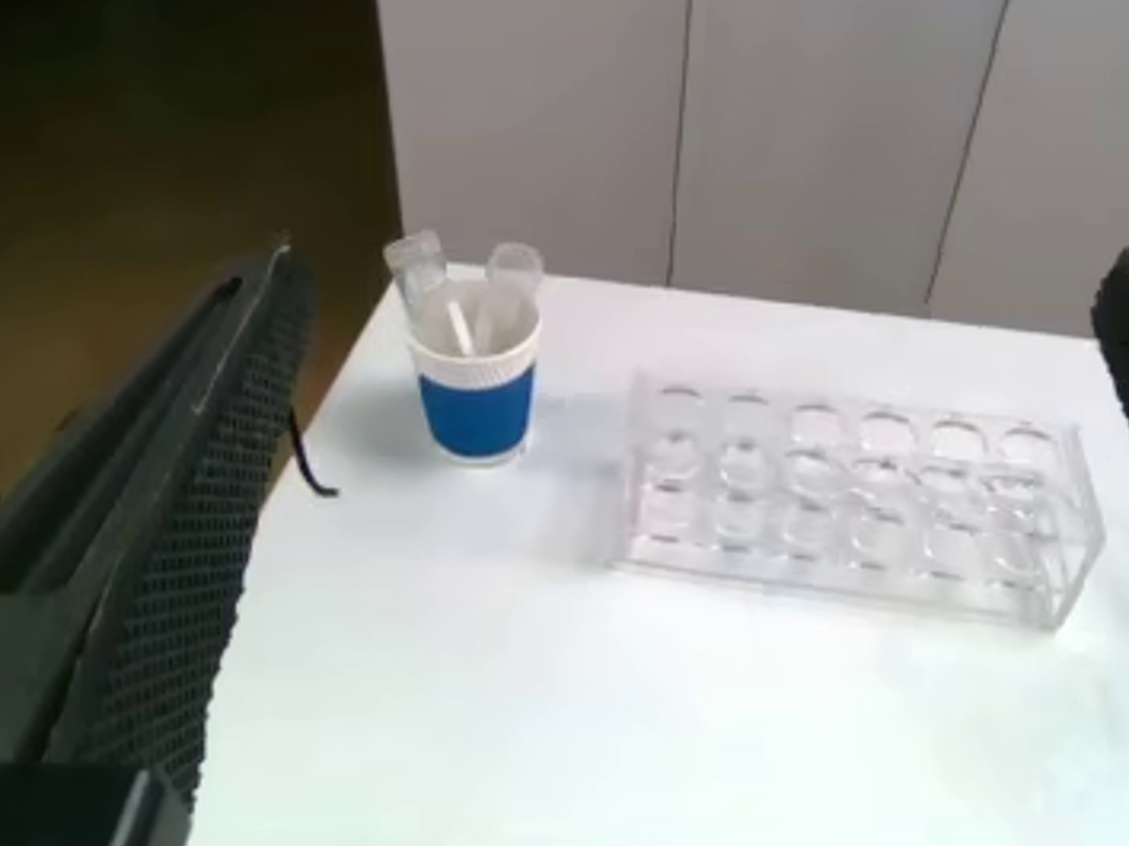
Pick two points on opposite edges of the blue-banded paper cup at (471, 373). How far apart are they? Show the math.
Actual span ~ 6.3 cm
Edge pixels: (419, 373), (534, 373)
Span in pixels = 534 - 419 = 115 px
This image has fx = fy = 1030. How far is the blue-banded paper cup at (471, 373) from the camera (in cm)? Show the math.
Depth = focal length * actual span / span in pixels = 1030 * 6.3 / 115 = 56.4 cm
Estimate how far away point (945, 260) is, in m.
1.525
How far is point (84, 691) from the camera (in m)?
0.069
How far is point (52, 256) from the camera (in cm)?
212.0
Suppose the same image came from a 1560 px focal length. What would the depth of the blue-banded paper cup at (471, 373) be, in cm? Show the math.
Depth = focal length * actual span / span in pixels = 1560 * 6.3 / 115 = 85.5 cm
